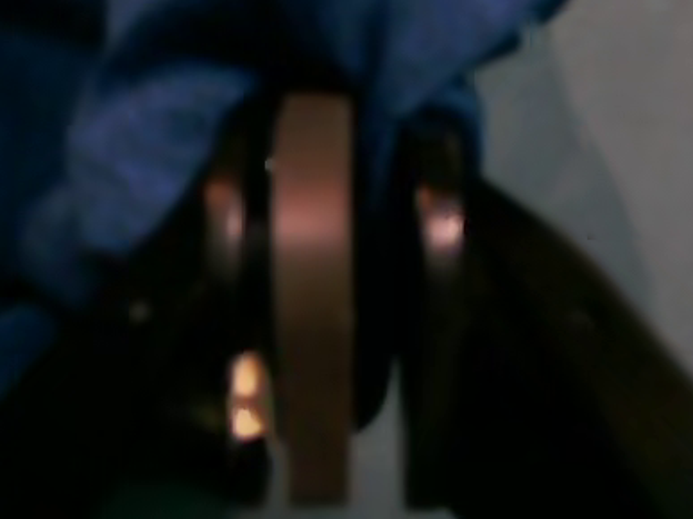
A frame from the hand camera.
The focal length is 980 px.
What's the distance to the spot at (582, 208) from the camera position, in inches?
8.2

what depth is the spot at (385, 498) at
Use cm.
22.1

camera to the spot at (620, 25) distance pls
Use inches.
8.3

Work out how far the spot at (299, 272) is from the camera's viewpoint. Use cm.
9.5

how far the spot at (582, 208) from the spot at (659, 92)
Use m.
0.029

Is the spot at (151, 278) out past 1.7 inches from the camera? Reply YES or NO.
YES.

